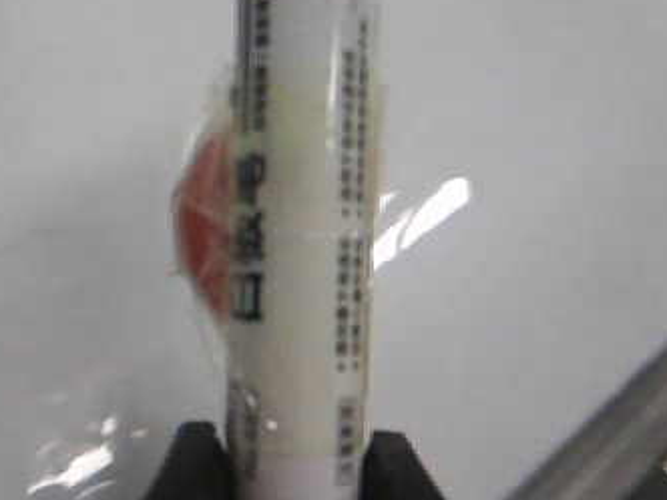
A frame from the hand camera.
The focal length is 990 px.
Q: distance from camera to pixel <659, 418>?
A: 23.6 centimetres
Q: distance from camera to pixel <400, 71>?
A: 21.8 centimetres
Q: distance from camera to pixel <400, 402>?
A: 19.9 centimetres
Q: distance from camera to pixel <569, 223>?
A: 23.9 centimetres
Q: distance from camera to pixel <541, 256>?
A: 23.1 centimetres
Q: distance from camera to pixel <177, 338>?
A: 17.4 centimetres
